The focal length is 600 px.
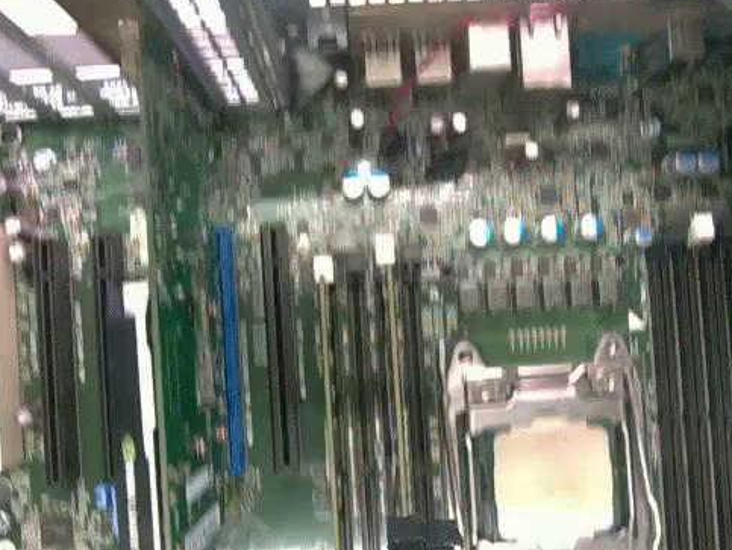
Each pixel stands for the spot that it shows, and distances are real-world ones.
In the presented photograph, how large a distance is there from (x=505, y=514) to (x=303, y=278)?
0.373 ft

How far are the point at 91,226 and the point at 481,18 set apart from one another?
15.8cm

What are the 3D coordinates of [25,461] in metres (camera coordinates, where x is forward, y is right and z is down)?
(0.218, -0.125, 0.069)

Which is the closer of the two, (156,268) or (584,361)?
(156,268)

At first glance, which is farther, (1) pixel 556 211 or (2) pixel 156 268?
(1) pixel 556 211

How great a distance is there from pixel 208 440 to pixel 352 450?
5.7cm

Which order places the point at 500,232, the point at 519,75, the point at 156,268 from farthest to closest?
the point at 500,232 > the point at 519,75 > the point at 156,268

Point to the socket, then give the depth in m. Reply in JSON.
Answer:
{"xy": [552, 473], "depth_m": 0.212}

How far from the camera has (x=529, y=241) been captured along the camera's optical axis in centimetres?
22.6

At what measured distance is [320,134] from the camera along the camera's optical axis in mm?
231

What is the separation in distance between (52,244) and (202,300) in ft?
0.23

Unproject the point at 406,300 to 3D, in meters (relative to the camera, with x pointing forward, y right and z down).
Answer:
(0.222, 0.015, 0.010)

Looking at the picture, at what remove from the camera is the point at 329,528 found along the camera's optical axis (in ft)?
0.71

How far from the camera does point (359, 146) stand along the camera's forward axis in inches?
9.06

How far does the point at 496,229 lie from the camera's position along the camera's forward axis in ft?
0.74

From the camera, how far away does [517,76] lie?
0.679ft

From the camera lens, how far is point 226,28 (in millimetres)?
167

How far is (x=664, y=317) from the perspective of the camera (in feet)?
0.72
